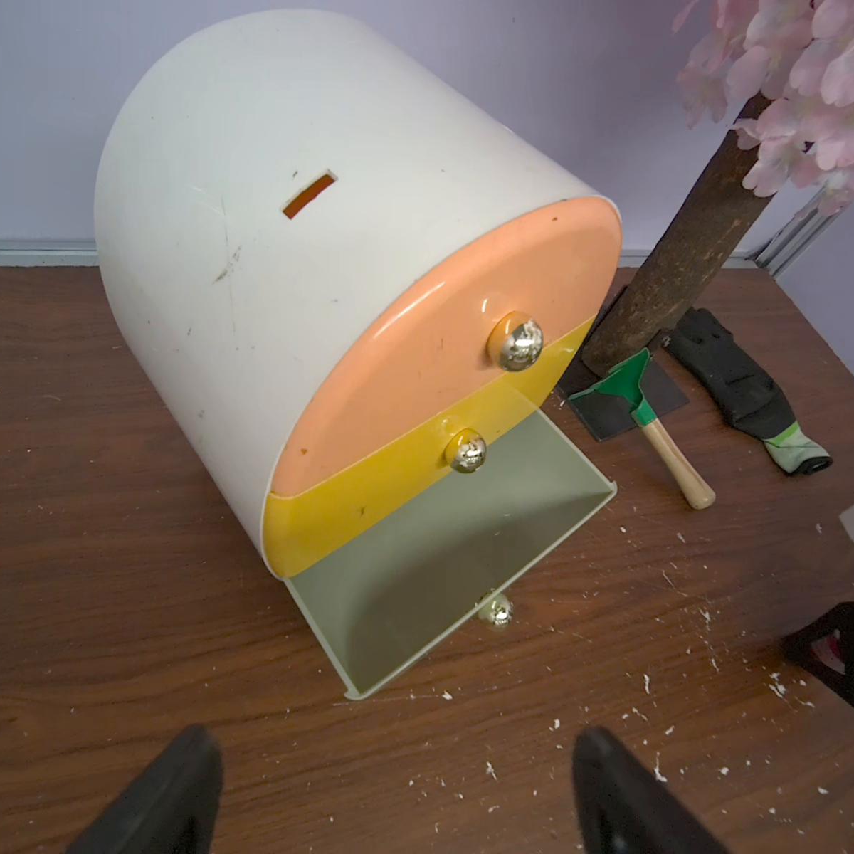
(1) how far r the fingers from the drawer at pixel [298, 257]
[m] Answer in a sentence.
Solution: The gap between the jaw tips and the drawer is about 0.143 m.
